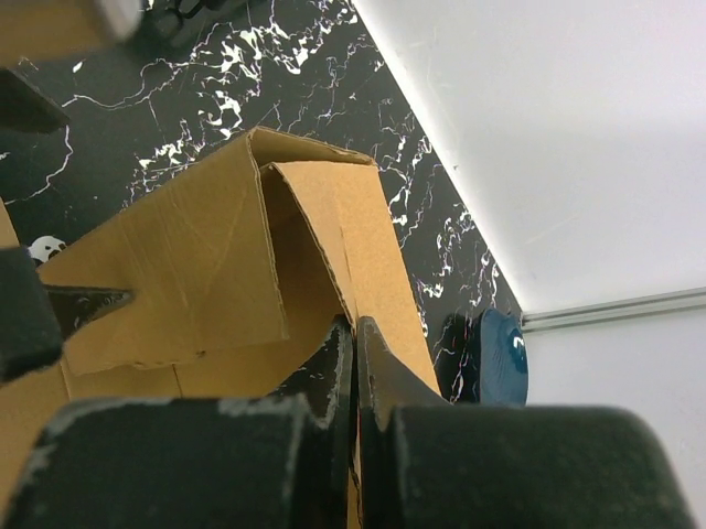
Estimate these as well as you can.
the depth at the spot at pixel <382, 324>, in m? Round it. -> 0.15
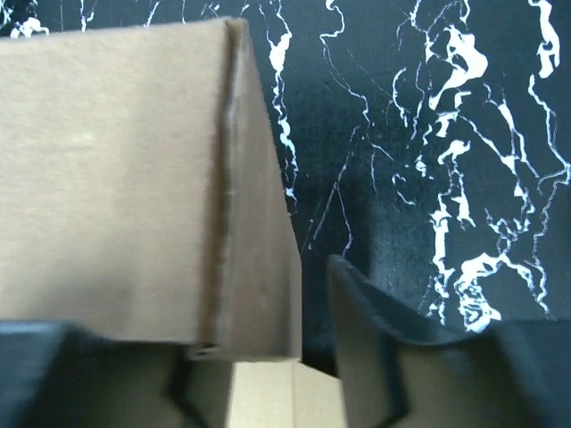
the depth at the spot at pixel <136, 217>, in m? Round it. -> 0.06
